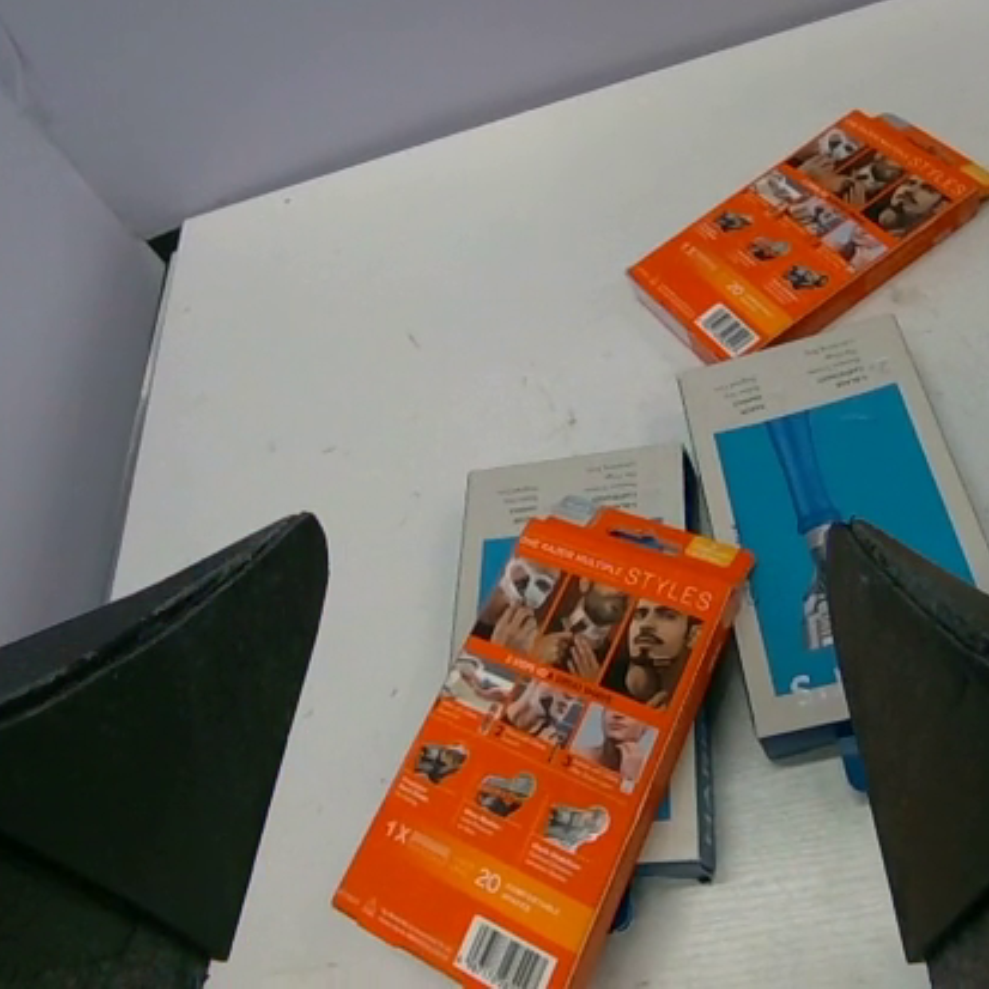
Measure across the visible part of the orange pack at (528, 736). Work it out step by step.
Real span ≈ 10.0 cm
Edge pixels: (437, 700), (662, 791)
Span in the image = √((662 − 437)² + (791 − 700)²) = 243 px
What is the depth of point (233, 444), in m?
0.588
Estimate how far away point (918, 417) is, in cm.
43.2
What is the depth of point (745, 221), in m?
0.537
